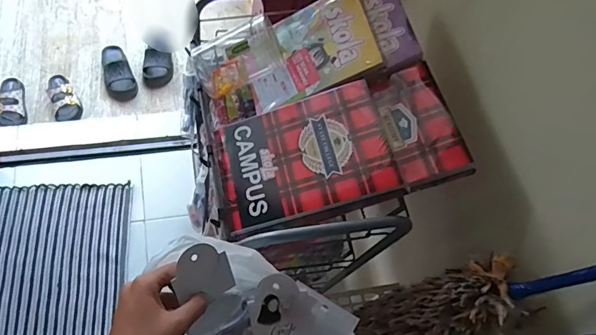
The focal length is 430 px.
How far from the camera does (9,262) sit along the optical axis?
1131 mm

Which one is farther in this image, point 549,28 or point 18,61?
point 18,61

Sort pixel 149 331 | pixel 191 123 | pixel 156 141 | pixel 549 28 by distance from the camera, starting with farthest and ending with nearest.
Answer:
pixel 156 141 > pixel 191 123 > pixel 549 28 > pixel 149 331

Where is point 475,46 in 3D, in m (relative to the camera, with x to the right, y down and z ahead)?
(0.271, -0.188, 0.725)

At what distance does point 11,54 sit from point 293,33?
1.403 meters

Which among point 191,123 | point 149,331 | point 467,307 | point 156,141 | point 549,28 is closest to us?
point 149,331

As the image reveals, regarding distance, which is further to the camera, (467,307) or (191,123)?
(191,123)

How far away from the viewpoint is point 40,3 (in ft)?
5.654

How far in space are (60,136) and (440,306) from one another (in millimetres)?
1291

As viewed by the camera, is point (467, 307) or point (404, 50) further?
point (404, 50)

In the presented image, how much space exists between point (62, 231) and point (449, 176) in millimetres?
1086

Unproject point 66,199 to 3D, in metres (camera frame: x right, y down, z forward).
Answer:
(-0.714, 0.099, 1.235)

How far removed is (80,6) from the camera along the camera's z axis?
5.765ft

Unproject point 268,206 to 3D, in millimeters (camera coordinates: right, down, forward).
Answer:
(-44, 55, 599)

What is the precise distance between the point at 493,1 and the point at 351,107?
275 mm

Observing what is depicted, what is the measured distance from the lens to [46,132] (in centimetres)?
135.7

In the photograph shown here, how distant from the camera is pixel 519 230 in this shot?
0.644 meters

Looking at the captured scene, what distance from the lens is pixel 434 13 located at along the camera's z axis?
0.769 meters

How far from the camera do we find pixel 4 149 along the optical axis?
124.8cm

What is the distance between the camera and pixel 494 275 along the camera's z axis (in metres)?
0.570

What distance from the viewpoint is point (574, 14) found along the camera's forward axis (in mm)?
644

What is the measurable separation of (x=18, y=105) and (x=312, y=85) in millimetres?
1222

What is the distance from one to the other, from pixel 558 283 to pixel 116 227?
1.095m
